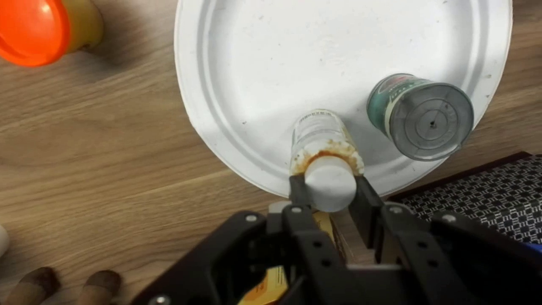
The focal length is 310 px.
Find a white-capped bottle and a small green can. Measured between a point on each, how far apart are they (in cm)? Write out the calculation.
White-capped bottle: pixel (330, 186), depth ≈ 15.4 cm
Small green can: pixel (432, 120), depth ≈ 17.1 cm
Difference across the image ≈ 6.9 cm
Depth difference = 17.1 - 15.4 = 1.7 cm
Total distance = sqrt(difference across the image^2 + depth difference^2) = sqrt(6.9^2 + 1.7^2) = 7.1 cm
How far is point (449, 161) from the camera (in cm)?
25.0
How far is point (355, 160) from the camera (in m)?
0.165
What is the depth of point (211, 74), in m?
0.227
